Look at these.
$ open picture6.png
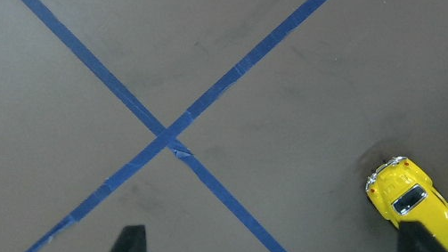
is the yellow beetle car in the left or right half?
right
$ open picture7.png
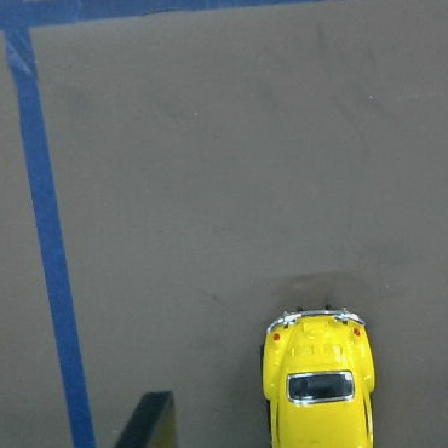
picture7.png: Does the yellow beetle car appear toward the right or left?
right
